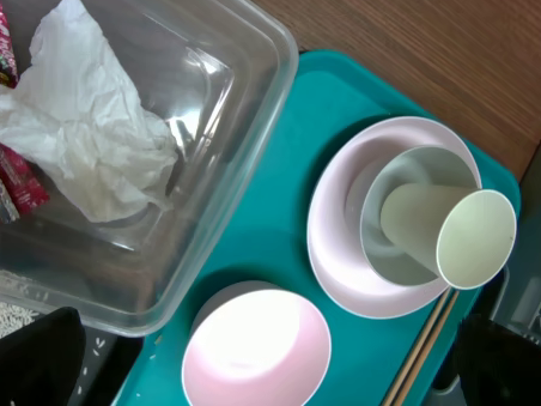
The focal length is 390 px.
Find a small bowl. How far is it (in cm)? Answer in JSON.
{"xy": [259, 351], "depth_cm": 33.8}
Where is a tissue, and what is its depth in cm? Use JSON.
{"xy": [70, 119], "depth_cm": 23.9}
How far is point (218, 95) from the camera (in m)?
0.299
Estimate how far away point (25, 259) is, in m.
0.252
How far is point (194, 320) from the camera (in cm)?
32.5
